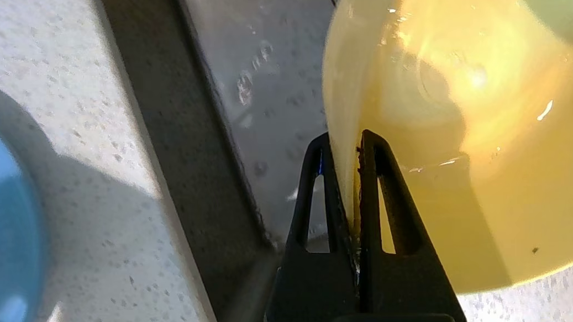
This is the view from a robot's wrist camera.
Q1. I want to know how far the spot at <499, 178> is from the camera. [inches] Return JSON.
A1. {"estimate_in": 5.7}

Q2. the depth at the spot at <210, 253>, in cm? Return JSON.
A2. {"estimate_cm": 24.3}

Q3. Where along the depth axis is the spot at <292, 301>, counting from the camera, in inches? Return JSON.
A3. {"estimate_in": 2.9}

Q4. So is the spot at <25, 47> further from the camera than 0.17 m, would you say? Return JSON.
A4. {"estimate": true}

